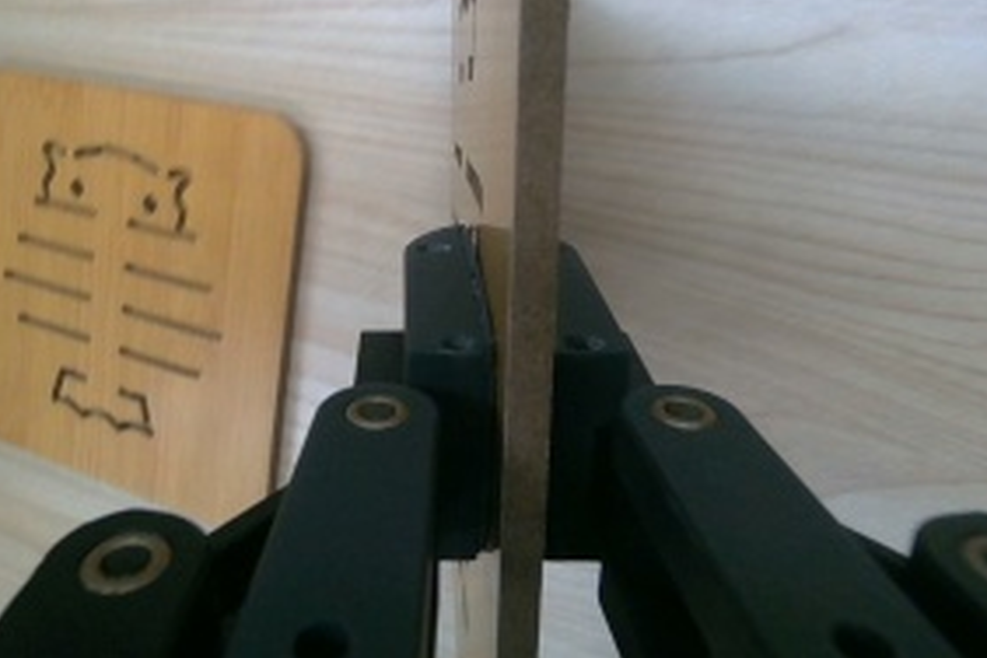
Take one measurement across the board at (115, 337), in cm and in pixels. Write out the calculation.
Real size ≈ 13.7 cm
Endpoints: (101, 477), (141, 94)
Size in the image = √((141 - 101)² + (477 - 94)²) = 385 px
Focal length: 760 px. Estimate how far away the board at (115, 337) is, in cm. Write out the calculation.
Distance = focal length × real size / size in the image = 760 × 13.7 / 385 = 27.0 cm
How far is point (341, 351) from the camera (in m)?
0.238
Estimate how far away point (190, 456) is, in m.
0.256
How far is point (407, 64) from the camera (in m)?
0.218
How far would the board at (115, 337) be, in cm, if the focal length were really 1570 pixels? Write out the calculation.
Distance = focal length × real size / size in the image = 1570 × 13.7 / 385 = 55.9 cm
